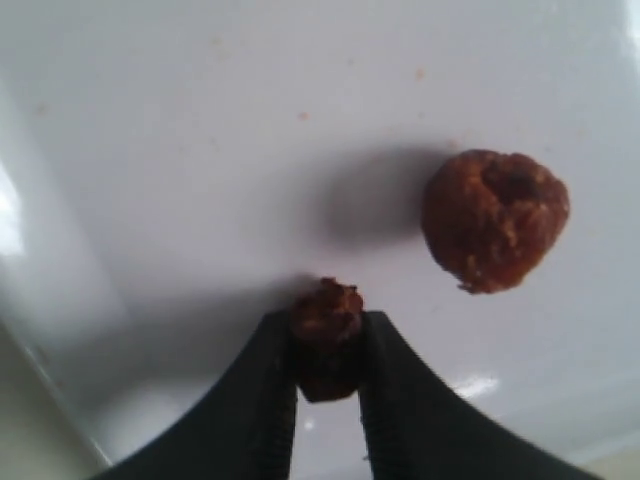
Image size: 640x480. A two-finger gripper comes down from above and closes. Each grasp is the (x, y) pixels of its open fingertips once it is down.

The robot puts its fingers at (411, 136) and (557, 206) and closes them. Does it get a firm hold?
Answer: Yes

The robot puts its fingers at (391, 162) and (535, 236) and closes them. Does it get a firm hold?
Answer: Yes

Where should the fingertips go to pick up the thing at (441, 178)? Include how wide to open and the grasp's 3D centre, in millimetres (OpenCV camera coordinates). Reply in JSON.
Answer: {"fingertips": [[374, 136], [583, 207]], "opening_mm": 53, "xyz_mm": [35, -9, 104]}

